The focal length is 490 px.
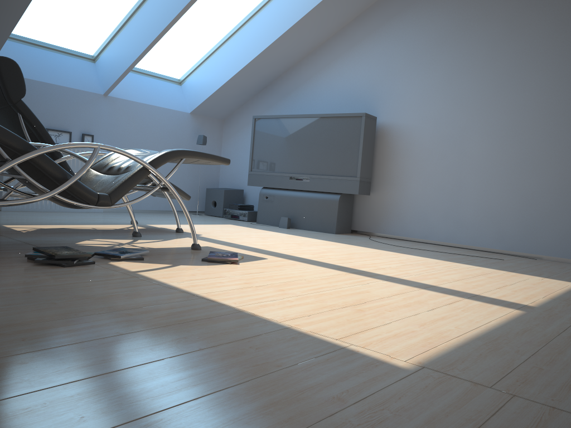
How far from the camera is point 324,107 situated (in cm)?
661

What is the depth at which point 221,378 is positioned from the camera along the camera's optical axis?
1242mm

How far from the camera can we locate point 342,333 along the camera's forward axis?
5.68ft

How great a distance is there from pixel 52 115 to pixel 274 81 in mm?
3016

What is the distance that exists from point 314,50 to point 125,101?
263cm

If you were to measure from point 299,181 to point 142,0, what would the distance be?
281 centimetres

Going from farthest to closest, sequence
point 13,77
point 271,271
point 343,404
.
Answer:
point 13,77 > point 271,271 > point 343,404

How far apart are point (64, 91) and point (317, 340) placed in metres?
5.45

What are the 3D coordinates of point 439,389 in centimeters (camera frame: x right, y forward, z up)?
(40, 129, -46)

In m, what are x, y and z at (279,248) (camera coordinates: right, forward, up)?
(-0.05, 4.07, -0.28)

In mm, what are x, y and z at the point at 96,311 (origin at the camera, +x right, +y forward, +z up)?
(-670, 1757, -348)

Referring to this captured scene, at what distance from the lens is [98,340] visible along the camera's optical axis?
1.46 metres

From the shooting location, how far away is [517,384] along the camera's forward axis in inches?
53.8

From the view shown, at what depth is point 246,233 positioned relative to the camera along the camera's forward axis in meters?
5.08

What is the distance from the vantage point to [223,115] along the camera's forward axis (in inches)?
304

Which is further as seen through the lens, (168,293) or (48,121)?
(48,121)

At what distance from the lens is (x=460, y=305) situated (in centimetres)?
238

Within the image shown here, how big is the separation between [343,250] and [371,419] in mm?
3216

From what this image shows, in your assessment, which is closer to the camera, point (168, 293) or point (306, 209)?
point (168, 293)

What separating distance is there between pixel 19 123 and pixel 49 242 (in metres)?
0.99

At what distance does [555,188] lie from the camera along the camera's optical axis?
481cm

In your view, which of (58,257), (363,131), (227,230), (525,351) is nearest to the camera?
(525,351)

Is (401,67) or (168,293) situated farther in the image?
(401,67)
